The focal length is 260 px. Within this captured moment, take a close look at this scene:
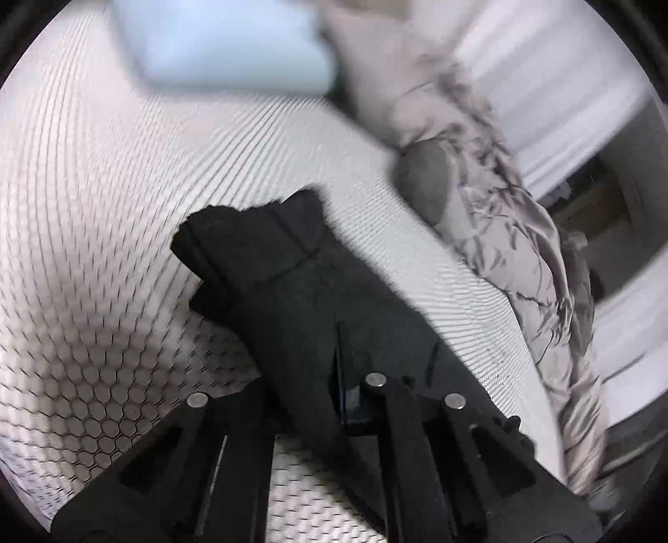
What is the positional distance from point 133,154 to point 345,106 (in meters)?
0.547

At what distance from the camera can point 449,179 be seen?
0.527 m

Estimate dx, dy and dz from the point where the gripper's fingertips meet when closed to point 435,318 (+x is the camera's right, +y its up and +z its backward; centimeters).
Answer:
(16.8, -4.8, -23.0)

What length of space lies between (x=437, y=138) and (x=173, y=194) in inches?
26.23

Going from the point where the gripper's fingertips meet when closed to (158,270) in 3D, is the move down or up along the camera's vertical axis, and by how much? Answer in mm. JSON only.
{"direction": "up", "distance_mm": 30}

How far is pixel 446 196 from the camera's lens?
0.517 meters

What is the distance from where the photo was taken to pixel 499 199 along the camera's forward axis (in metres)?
0.700

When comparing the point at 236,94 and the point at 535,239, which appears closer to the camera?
the point at 236,94

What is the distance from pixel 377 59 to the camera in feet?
1.642

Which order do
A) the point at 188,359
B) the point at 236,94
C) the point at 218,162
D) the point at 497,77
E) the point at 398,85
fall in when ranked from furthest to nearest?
the point at 497,77 > the point at 398,85 > the point at 236,94 > the point at 218,162 > the point at 188,359

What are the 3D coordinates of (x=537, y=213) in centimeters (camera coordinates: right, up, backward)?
(73.6, 17.6, -65.8)

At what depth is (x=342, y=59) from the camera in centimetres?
47.5

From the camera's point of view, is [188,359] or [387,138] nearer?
[188,359]

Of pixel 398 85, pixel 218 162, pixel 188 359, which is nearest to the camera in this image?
pixel 188 359

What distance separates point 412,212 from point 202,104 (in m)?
0.446

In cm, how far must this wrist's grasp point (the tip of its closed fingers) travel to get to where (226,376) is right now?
7.8

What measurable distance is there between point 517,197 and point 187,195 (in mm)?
961

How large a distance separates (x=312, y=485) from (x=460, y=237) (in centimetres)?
58.1

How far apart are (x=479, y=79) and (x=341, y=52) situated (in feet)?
5.994

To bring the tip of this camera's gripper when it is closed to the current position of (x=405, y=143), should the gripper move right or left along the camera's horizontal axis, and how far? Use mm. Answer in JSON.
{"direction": "right", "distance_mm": 203}

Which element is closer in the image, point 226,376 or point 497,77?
point 226,376

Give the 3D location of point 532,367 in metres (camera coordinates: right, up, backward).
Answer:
(0.646, -0.324, -0.559)

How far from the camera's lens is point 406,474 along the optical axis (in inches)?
1.63

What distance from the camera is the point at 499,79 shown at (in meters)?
1.286

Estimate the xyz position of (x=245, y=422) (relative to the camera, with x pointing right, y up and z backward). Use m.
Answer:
(-0.024, -0.047, -0.064)

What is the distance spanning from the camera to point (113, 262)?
131mm

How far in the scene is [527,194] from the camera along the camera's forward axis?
69.7 centimetres
